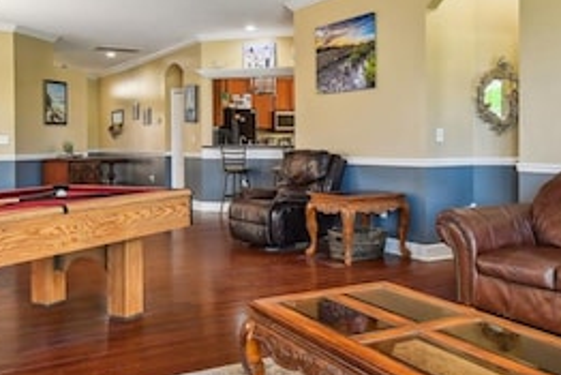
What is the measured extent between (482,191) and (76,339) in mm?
4007

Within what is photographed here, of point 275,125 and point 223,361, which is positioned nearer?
point 223,361

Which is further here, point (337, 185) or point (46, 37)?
point (46, 37)

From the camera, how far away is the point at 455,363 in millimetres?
1804

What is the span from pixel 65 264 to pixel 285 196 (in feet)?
8.49

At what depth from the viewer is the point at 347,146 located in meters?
6.44

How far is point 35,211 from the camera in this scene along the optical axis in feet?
9.43

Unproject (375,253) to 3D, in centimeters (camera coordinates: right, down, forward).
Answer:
(90, 62, 569)

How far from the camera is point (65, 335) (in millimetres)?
3479

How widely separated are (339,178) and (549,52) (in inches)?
103

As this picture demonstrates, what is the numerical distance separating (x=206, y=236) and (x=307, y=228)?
1.57 metres

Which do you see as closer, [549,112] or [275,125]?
[549,112]

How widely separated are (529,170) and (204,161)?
575 centimetres

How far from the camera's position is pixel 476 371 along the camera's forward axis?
5.72 feet

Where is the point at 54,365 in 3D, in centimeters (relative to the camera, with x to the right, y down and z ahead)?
(-117, 90, 303)

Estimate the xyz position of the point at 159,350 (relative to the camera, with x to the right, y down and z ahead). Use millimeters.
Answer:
(-674, 884, 3260)

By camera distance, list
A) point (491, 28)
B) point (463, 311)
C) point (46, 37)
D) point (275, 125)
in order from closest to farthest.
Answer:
point (463, 311)
point (491, 28)
point (46, 37)
point (275, 125)

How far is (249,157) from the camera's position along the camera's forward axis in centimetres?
902

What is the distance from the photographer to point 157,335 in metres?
3.50

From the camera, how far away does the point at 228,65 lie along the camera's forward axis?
9.21 m

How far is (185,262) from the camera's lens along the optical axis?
5.54 metres

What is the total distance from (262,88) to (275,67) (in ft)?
6.06

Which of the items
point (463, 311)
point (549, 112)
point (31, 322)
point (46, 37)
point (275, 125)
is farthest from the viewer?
point (275, 125)
